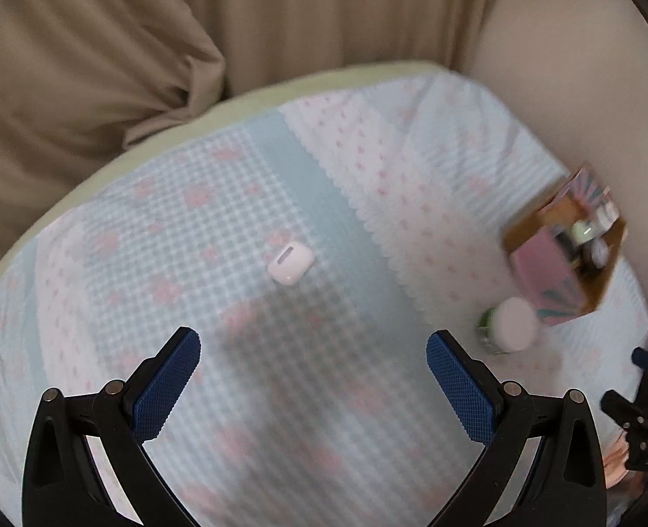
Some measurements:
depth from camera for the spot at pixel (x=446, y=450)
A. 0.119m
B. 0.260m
B
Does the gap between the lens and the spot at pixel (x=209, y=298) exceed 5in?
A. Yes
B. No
A
